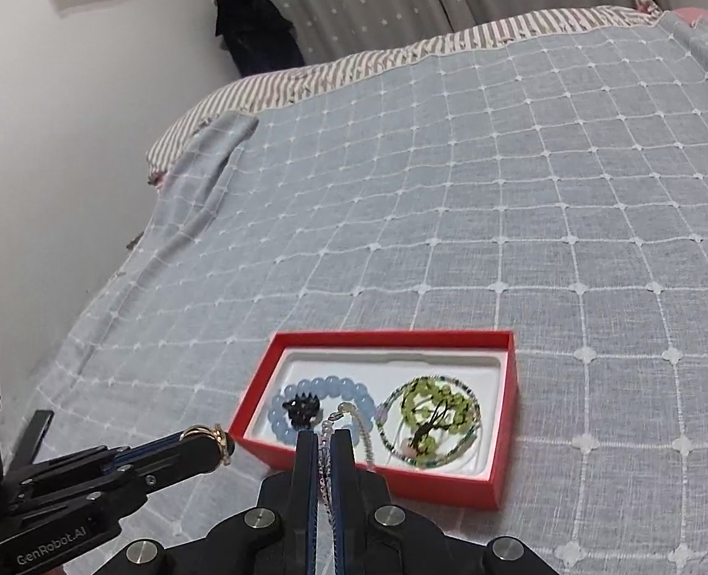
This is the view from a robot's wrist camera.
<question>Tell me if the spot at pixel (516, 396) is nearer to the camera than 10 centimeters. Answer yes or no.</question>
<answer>No.</answer>
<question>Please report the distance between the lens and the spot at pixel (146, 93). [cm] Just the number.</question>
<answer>176.3</answer>
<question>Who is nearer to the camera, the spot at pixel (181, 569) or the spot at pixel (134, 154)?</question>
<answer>spot at pixel (181, 569)</answer>
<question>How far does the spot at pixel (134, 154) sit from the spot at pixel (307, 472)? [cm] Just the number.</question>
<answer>212.9</answer>
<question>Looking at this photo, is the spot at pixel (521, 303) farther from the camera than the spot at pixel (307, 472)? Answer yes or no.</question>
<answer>Yes.</answer>
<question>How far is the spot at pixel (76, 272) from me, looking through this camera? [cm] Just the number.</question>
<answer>141.0</answer>
